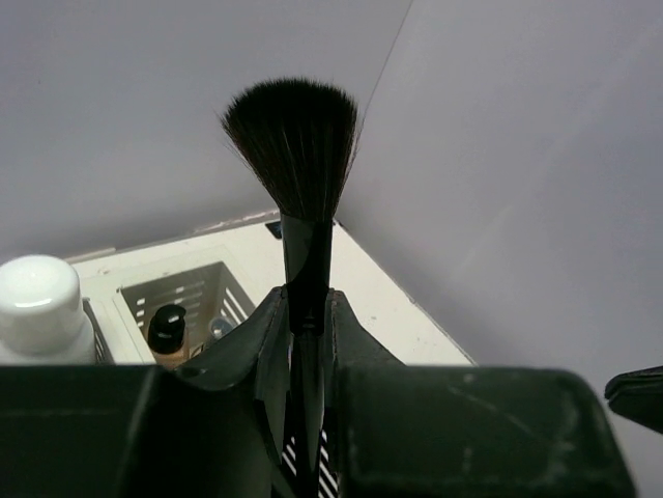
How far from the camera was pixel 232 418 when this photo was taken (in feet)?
0.180

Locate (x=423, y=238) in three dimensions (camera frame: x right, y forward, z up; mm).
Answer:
(136, 556, 20)

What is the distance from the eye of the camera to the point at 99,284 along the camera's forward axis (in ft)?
0.828

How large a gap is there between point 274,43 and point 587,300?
42.2cm

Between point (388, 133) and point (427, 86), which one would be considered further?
point (388, 133)

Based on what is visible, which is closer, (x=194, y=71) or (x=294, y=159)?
(x=294, y=159)

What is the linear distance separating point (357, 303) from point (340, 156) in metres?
0.399

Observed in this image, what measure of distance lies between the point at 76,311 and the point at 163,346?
82mm

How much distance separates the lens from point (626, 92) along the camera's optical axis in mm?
361

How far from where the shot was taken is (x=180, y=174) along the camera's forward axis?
1.497 ft

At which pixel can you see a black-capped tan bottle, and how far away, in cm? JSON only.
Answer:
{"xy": [166, 327], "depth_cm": 26.0}

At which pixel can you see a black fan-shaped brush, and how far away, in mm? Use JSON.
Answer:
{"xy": [295, 145], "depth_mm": 111}

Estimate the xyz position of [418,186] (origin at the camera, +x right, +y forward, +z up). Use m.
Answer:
(0.126, 0.542, 0.089)

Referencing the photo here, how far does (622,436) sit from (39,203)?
636 millimetres

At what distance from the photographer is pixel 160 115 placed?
0.391 meters

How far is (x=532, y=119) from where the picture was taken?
1.381 ft

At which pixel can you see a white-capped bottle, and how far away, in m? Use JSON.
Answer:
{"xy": [39, 306], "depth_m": 0.175}

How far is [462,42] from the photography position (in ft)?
1.486

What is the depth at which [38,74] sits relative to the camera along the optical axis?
0.306 metres

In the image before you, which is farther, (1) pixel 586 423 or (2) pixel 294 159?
(2) pixel 294 159
